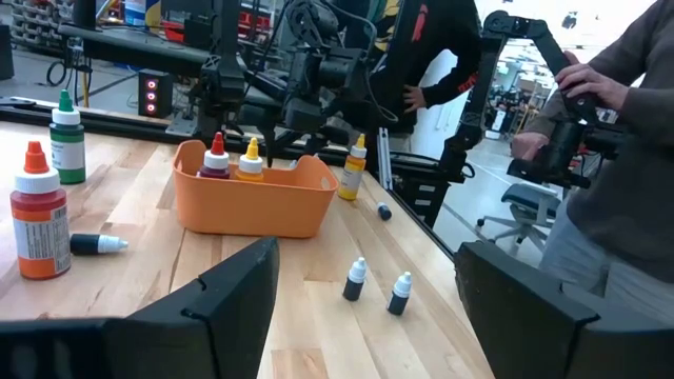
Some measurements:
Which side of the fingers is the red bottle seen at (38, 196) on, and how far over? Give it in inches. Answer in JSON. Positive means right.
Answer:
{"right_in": -10.4}
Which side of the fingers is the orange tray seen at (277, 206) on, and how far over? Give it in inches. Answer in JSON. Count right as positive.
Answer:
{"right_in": -3.6}
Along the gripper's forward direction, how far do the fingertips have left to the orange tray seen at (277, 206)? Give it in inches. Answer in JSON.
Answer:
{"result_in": 12.0}
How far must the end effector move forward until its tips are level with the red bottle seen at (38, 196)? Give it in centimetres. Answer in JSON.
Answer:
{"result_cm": 16.7}
